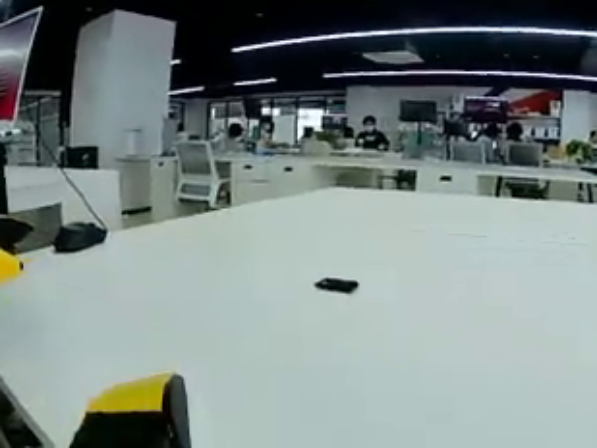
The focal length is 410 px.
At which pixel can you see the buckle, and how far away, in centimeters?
(337, 286), 42.5 centimeters

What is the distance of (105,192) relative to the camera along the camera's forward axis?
6.920 ft

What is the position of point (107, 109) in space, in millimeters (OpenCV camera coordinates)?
(-2394, -1288, 4403)

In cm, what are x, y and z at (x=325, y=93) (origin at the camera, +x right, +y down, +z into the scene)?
(30.7, -173.0, 525.7)

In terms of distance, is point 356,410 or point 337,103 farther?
point 337,103

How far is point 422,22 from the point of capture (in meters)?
4.30

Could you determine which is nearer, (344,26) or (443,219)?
(443,219)

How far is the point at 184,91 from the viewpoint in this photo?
6.05 meters

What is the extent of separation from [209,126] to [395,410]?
608.1 centimetres

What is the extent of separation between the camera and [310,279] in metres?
0.45

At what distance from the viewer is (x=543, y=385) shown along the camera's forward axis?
228 mm

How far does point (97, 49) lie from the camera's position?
14.587 ft

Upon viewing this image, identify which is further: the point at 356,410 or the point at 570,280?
the point at 570,280

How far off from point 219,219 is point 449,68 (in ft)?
16.31

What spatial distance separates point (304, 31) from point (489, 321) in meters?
5.44

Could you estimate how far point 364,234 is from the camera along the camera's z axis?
2.164ft

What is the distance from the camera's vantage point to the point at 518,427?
195 millimetres

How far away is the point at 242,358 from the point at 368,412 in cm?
10.4
